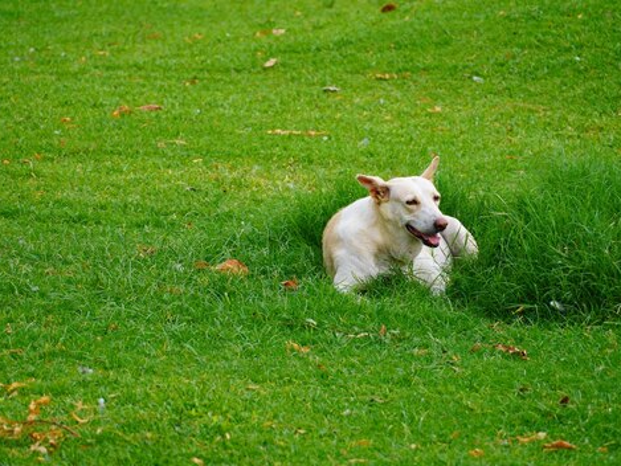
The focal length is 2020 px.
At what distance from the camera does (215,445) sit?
400 inches

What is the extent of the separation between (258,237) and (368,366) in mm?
4075

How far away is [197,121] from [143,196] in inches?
226

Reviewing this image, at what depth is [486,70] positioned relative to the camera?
28.2 meters

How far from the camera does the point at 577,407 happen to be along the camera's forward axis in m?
11.0

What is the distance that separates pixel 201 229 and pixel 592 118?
29.2ft

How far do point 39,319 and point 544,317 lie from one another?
11.3ft

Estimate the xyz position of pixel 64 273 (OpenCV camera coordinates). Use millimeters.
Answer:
(-1827, 300, 15000)

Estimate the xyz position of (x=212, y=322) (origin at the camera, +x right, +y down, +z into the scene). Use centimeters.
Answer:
(-65, 59, 1339)

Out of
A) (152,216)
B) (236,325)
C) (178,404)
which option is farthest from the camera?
(152,216)

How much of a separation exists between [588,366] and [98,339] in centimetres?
308

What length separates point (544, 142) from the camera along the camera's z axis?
23.3m

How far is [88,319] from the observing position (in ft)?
43.9

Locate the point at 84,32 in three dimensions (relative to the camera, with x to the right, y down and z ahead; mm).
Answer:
(-3807, -3373, 34001)

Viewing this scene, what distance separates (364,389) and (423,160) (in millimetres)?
10317

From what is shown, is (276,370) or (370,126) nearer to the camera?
(276,370)

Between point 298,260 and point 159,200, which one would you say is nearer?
point 298,260

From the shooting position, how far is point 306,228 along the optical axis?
16345 mm

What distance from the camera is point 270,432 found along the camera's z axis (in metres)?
10.5

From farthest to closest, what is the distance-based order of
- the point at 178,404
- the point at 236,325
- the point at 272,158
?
1. the point at 272,158
2. the point at 236,325
3. the point at 178,404

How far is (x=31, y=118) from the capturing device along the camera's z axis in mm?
25295

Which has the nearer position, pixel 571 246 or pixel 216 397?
pixel 216 397

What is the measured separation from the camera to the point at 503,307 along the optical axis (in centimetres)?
1404
